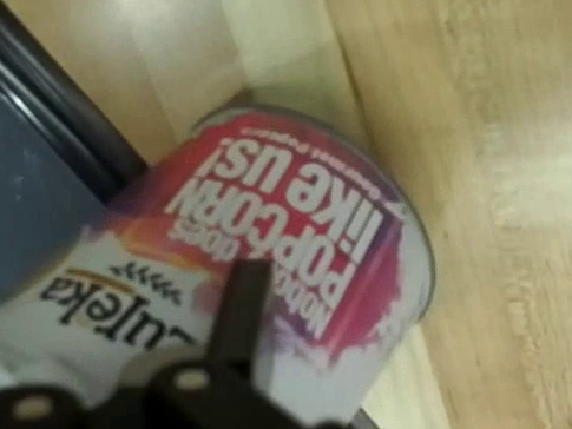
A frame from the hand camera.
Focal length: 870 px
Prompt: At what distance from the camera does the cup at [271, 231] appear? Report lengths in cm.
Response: 18.5 cm

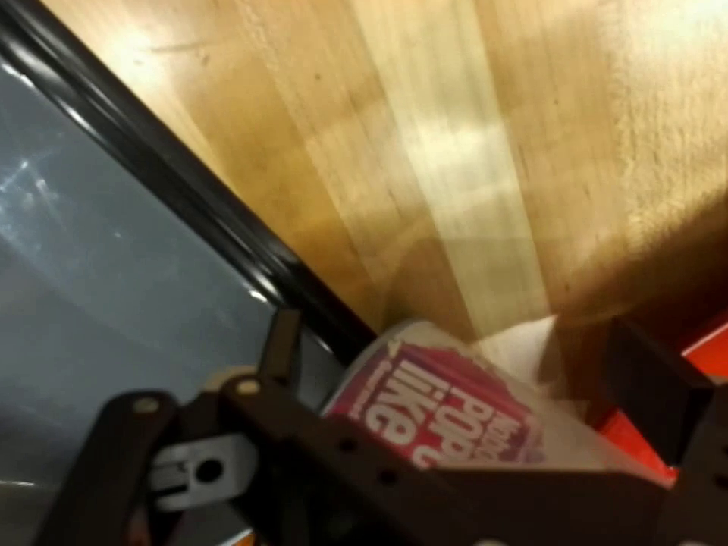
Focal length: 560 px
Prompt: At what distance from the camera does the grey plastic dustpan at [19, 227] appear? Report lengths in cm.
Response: 18.0 cm

